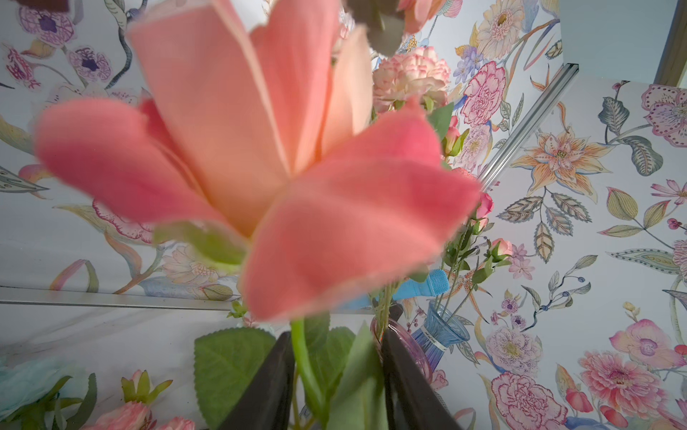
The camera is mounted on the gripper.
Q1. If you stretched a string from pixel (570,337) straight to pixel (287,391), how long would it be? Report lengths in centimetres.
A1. About 79.3 centimetres apart.

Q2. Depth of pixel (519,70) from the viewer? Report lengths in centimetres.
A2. 63.7 centimetres.

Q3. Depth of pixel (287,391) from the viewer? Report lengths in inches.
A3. Roughly 3.4 inches.

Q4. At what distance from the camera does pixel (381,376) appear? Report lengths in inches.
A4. I'd estimate 3.5 inches.

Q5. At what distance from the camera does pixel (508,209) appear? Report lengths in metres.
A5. It's 0.744 metres away.

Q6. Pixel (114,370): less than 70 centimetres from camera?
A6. yes

